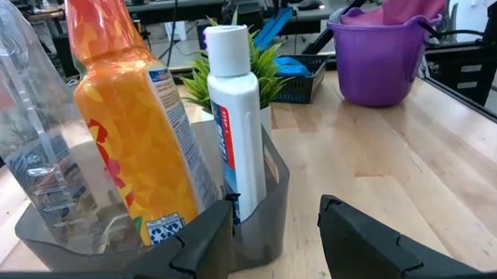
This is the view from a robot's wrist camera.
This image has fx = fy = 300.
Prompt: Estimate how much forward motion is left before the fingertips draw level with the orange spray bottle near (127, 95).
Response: ~3.8 inches

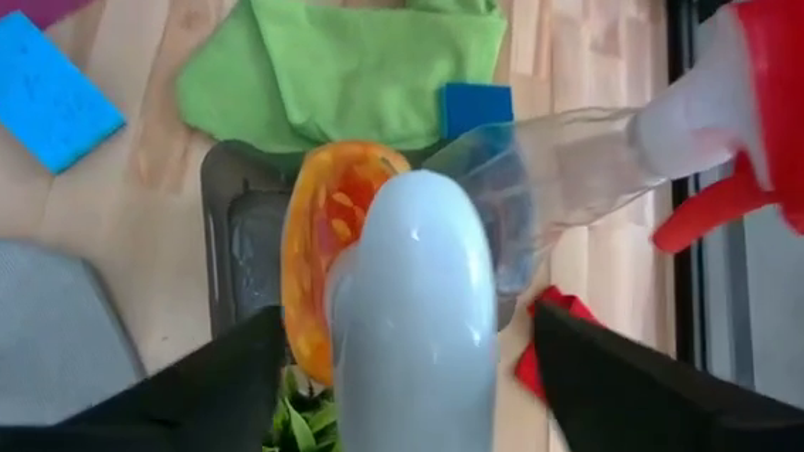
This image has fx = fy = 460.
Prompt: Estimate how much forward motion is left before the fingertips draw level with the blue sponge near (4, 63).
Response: ~9.8 inches

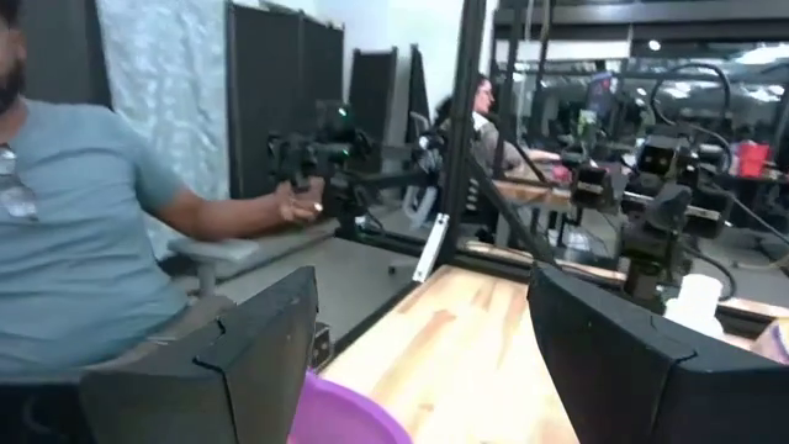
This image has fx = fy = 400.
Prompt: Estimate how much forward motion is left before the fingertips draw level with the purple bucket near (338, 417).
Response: ~3.8 inches

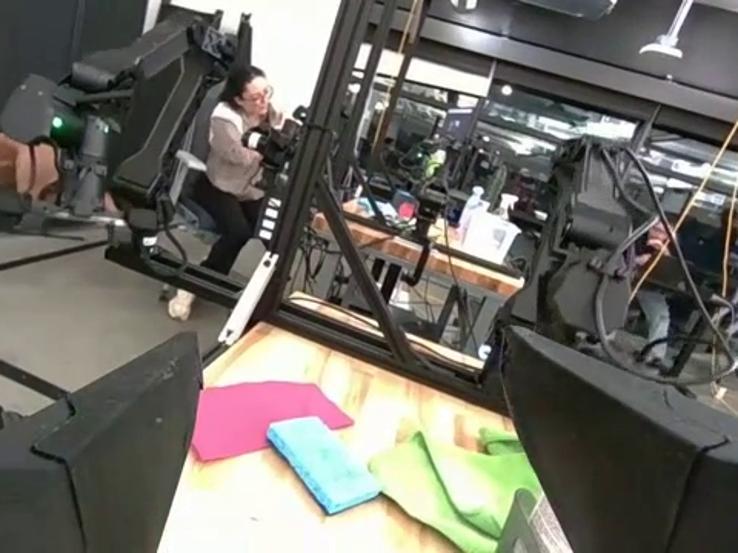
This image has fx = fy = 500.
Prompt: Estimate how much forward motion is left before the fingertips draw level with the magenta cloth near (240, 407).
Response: ~13.8 inches

